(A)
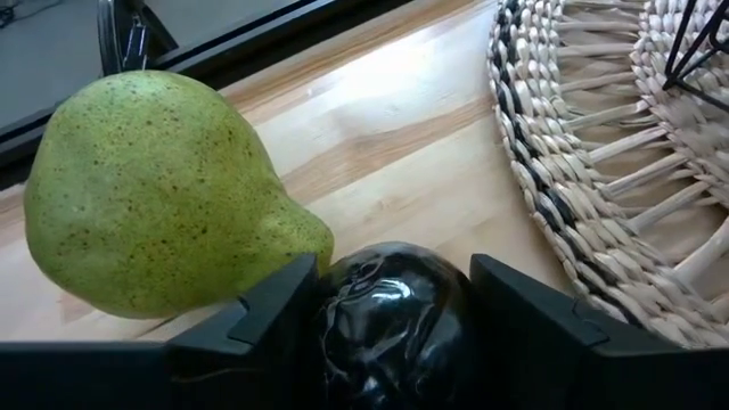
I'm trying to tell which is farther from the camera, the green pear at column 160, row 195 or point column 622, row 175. point column 622, row 175
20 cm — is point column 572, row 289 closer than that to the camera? yes
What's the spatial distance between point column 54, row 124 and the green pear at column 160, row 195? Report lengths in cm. around 3.6 cm
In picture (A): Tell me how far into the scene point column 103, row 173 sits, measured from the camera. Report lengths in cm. around 9.5 cm
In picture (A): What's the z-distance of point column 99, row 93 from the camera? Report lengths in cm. around 10.2 cm
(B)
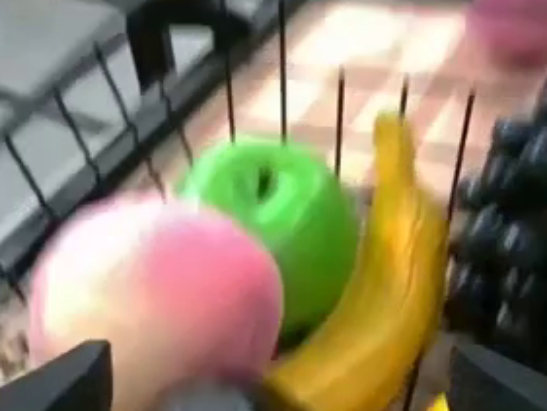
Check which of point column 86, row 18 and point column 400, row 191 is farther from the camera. point column 86, row 18
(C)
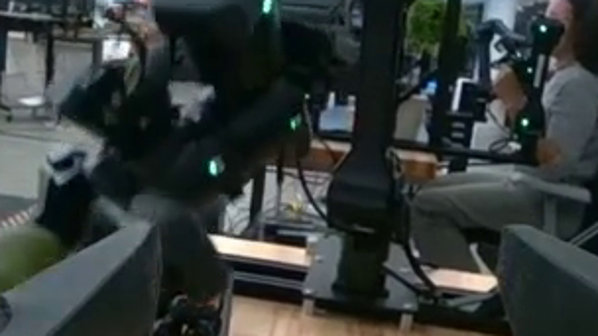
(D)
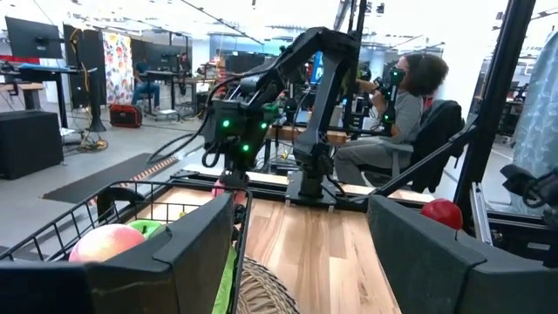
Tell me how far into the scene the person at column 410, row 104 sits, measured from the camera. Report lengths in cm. around 174.4 cm
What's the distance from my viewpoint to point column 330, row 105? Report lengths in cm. around 58.4 cm
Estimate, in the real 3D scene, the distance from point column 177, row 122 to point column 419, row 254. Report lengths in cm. around 552.6 cm
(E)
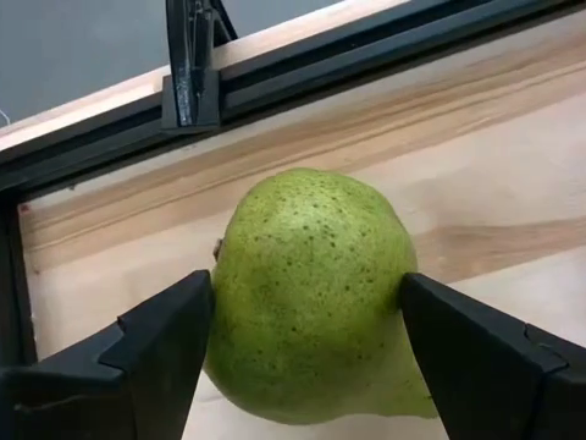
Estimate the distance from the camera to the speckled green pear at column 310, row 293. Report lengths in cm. around 9.7 cm
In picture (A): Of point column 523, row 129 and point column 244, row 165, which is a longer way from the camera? point column 523, row 129
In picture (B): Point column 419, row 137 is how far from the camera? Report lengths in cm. around 38.1 cm
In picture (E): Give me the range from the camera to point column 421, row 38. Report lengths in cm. around 16.7 cm
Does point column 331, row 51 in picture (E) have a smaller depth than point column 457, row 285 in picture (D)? no
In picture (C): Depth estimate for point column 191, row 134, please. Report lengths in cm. around 38.5 cm
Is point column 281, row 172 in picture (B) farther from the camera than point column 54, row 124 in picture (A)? yes
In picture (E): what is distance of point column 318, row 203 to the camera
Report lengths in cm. around 10.4 cm
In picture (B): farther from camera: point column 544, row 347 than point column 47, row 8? no
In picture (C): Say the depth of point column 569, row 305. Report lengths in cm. around 8.6 cm
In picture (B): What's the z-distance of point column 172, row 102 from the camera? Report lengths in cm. around 41.3 cm
